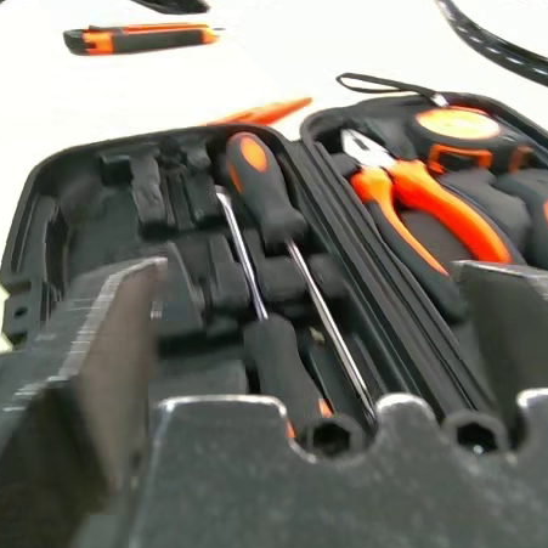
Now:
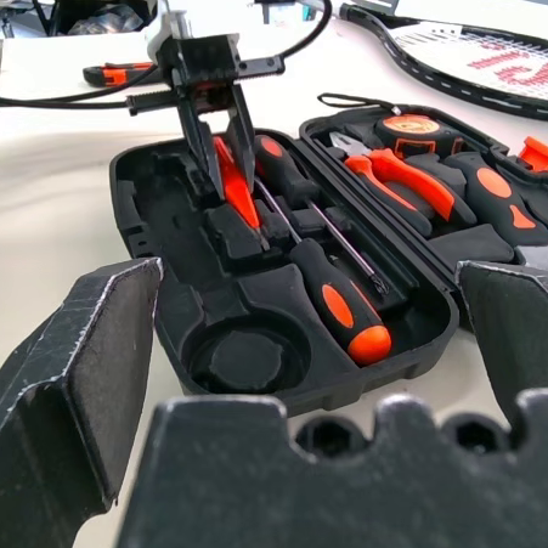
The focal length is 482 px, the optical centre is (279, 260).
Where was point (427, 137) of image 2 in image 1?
[477, 145]
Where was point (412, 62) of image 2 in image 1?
[473, 28]
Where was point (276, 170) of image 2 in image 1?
[255, 189]
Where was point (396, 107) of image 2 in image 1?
[440, 95]
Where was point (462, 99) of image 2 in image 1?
[536, 81]
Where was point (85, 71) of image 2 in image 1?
[66, 34]
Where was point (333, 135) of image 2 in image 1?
[347, 134]
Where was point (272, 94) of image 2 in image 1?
[288, 68]
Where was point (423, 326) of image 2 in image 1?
hidden
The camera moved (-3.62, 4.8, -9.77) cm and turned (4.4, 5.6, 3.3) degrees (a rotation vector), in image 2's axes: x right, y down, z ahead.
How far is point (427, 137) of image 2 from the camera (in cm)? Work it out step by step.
Match in image 1: (477, 145)
Lens distortion: small
Corrected for the turn = (477, 145) rotated by (-4.4, -5.6, -3.3) degrees = (416, 177)
Parallax in y = 177 - 137 = 40 px
Pixels from centre = 177 - 260 = -83 px
Depth = (focal length · move down - pixels from centre · move ahead) / parallax = (482 · 4.8 - (-83) · (-9.77)) / 40 = (2313.6 - 810.91) / 40 = 1502.69 / 40 = 37.6 cm
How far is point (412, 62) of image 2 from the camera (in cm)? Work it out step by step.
Match in image 1: (473, 28)
Lens distortion: small
Corrected for the turn = (473, 28) rotated by (-4.4, -5.6, -3.3) degrees = (403, 70)
Parallax in x = 403 - 412 = -9 px, too small to triangulate
Estimated depth ≈ 57.8 cm
